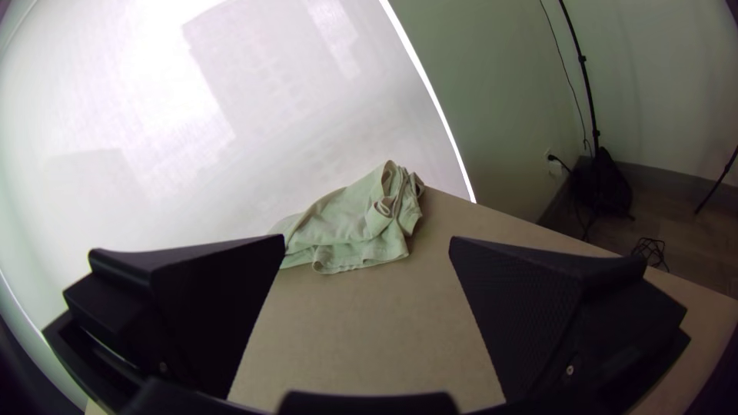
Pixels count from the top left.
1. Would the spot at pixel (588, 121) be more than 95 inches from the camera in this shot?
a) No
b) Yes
a
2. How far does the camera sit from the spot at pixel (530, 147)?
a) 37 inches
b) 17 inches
a
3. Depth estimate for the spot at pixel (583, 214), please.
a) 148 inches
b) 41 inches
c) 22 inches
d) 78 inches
b
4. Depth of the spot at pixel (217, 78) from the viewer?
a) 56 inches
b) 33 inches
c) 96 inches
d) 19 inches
d
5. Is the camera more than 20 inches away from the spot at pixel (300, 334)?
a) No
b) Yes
a
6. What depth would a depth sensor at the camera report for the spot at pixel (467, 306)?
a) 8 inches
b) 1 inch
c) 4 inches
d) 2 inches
a
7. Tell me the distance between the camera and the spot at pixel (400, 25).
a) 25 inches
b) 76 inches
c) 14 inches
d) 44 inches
a
